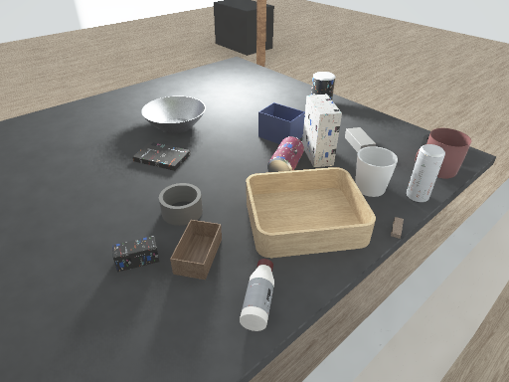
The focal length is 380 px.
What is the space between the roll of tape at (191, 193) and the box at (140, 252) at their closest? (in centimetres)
7.8
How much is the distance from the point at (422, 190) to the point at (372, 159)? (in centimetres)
13.9
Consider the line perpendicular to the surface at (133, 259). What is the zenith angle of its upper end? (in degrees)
89
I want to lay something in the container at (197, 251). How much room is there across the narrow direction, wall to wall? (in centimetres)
6.2
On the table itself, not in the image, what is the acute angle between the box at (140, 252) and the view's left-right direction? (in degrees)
20
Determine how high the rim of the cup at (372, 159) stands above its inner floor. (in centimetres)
8.8
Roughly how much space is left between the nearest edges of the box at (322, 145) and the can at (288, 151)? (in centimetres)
1.8
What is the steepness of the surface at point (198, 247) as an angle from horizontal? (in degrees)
0
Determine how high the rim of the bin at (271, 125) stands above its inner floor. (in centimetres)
8.1
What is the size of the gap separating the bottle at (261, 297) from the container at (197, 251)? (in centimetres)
8.5
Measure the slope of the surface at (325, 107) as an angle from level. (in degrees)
0
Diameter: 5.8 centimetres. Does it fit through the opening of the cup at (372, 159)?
Yes.
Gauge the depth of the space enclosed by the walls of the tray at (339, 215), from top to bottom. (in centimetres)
5.6
